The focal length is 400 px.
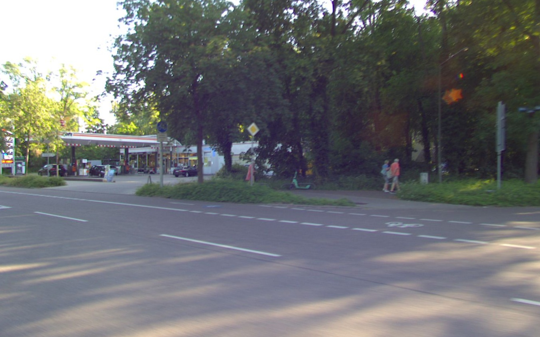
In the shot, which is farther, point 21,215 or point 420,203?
point 420,203

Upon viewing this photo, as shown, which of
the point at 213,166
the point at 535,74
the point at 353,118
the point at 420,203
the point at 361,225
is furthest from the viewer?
the point at 213,166

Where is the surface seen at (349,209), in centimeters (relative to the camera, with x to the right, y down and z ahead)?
(259, 134, 1371)

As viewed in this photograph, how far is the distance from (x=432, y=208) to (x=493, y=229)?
588 centimetres

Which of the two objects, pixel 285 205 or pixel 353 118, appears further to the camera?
pixel 353 118

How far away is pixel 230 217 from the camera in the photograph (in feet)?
36.5

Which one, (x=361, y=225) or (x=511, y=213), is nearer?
(x=361, y=225)

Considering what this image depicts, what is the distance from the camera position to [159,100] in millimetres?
18191

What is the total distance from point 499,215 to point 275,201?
7.03m

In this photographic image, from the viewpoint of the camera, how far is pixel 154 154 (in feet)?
198

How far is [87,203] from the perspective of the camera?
14.9m

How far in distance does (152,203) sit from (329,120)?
12483 mm

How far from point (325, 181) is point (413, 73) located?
12570mm

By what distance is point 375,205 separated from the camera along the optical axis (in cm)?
1574

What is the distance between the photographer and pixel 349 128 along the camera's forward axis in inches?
1255

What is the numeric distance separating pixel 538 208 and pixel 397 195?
5315 millimetres

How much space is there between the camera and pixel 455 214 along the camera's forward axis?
504 inches

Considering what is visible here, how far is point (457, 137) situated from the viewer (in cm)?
2674

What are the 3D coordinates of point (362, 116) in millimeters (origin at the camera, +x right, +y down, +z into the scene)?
(7967, -4432, 35787)

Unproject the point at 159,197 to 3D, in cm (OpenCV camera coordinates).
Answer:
(-516, 133, 1814)

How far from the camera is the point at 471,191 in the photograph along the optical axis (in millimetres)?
17387

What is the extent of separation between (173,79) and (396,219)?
10882 mm

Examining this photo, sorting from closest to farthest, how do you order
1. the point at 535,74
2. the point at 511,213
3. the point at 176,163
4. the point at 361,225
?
the point at 361,225
the point at 511,213
the point at 535,74
the point at 176,163
